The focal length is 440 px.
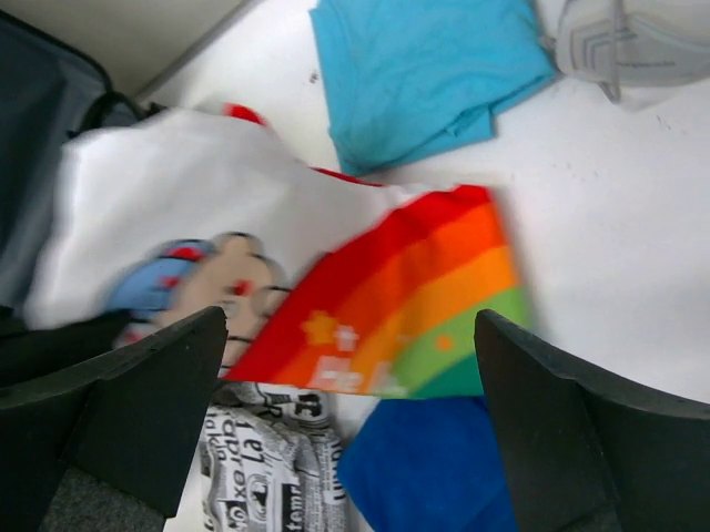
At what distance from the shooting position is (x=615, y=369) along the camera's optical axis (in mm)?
341

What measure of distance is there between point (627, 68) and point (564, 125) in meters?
0.066

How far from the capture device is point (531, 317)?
37.5 cm

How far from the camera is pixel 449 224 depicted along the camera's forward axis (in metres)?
0.374

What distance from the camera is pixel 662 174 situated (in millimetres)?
332

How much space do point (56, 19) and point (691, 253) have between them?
0.746 meters

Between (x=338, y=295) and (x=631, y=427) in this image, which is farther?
(x=338, y=295)

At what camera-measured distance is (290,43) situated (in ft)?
1.766

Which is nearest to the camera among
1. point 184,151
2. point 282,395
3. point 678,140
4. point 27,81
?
point 184,151

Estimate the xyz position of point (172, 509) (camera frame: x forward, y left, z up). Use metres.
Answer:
(0.111, 0.049, -0.063)

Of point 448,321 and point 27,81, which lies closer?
point 448,321

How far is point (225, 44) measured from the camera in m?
0.601

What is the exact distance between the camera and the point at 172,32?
0.620 meters

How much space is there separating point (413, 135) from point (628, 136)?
18.4cm

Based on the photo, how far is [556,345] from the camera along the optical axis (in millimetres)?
364

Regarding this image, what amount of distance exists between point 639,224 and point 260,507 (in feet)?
1.497

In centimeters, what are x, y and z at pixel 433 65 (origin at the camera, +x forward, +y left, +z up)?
(41.3, -6.5, 18.8)
